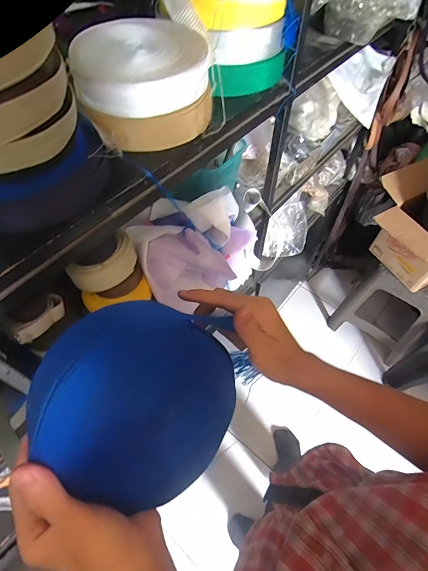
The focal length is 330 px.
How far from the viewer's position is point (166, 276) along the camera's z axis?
1.702 feet

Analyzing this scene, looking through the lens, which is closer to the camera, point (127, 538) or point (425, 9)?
point (127, 538)

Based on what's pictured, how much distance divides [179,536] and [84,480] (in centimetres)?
122.1

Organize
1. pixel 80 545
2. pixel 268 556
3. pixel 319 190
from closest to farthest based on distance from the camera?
pixel 80 545 → pixel 268 556 → pixel 319 190

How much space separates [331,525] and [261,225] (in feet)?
1.936

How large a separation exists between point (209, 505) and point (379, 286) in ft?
3.420

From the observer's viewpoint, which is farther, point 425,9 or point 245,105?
point 425,9

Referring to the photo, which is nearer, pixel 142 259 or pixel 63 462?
pixel 63 462

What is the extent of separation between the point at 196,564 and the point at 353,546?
1.122m

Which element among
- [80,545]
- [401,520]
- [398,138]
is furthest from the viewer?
[398,138]

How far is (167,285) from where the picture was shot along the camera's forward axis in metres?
0.525

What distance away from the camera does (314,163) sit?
78.0 centimetres

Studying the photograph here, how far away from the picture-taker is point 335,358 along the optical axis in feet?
5.144

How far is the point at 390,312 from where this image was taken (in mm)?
1290

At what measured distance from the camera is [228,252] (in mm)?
654

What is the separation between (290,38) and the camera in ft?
1.489

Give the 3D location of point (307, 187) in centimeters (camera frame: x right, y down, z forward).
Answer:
(28.6, -29.8, 99.9)

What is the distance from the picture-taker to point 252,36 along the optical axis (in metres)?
0.449

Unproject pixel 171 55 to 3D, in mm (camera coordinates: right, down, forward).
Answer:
(-50, -266, 380)

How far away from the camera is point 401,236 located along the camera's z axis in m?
0.986

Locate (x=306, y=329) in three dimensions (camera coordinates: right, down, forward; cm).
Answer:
(46.1, 22.0, 162.9)

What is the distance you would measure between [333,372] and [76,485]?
0.856ft

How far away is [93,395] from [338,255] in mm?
1785
